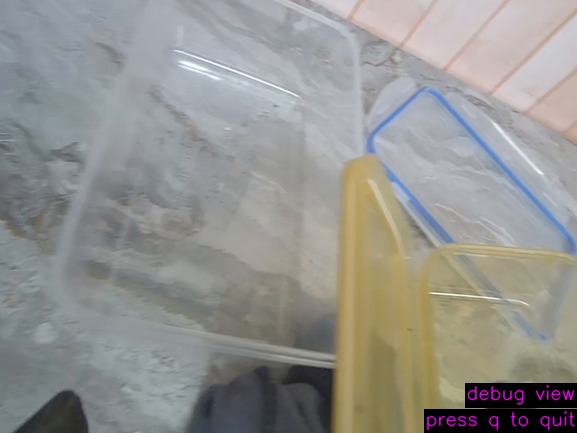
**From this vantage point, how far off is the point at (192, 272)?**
The depth is 26.4 centimeters.

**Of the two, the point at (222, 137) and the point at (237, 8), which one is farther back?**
The point at (237, 8) is farther.

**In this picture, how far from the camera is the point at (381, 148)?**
That's 37.9 centimeters.

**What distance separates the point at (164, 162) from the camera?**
I'd estimate 28.5 centimeters.

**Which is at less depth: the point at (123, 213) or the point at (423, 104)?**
Looks like the point at (123, 213).

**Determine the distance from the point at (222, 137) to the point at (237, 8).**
About 14.7 centimeters.

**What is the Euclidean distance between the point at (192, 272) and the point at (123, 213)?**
approx 5.7 centimeters

